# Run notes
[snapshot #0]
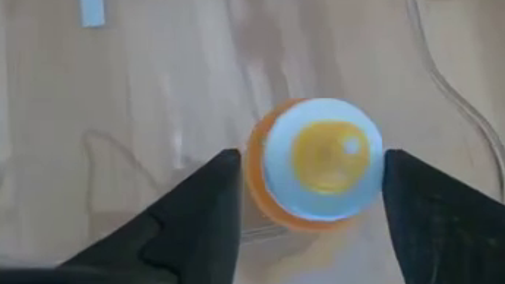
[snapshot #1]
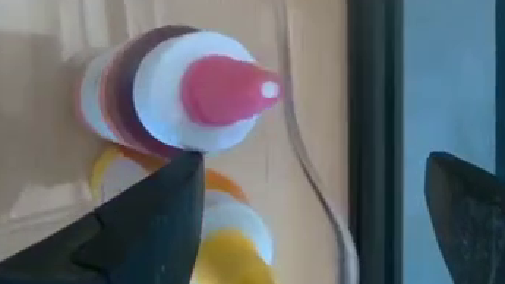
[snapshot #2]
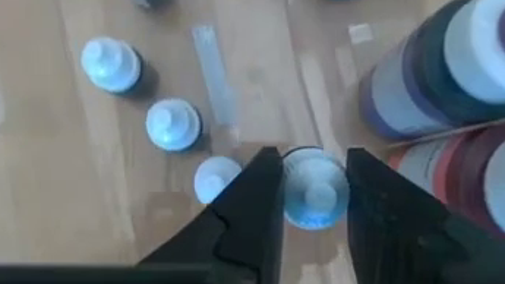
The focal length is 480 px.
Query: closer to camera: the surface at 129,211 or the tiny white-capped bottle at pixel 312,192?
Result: tiny white-capped bottle at pixel 312,192
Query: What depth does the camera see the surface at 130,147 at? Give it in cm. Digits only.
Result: 19.0
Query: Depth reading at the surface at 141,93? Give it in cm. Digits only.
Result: 19.2
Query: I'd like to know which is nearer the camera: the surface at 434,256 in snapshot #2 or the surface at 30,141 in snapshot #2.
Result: surface at 434,256 in snapshot #2
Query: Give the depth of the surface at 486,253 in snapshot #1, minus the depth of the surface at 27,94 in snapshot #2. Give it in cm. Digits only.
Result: -11.1
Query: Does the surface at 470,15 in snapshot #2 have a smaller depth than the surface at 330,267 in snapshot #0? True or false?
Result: True
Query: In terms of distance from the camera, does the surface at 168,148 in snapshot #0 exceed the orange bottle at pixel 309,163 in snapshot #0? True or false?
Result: True
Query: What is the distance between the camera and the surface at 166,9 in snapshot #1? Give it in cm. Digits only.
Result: 18.0
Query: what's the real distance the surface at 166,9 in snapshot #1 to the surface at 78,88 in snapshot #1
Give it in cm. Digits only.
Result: 4.4
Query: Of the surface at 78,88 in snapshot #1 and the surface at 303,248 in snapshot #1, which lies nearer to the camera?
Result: surface at 78,88 in snapshot #1
